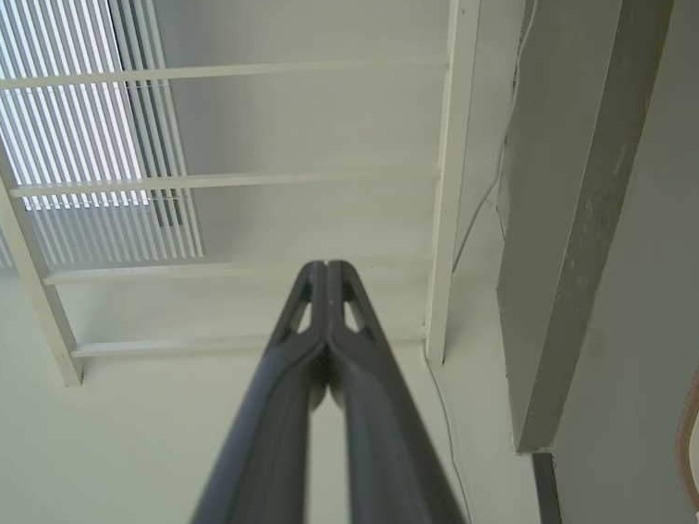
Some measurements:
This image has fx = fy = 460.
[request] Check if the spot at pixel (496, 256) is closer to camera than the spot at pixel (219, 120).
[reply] no
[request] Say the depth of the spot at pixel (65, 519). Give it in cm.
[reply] 96.8 centimetres
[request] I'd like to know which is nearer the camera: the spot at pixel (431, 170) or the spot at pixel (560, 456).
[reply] the spot at pixel (431, 170)
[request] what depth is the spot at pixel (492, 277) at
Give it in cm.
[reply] 113.7 centimetres
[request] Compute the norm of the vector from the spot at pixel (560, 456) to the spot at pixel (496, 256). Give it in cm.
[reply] 45.6 centimetres
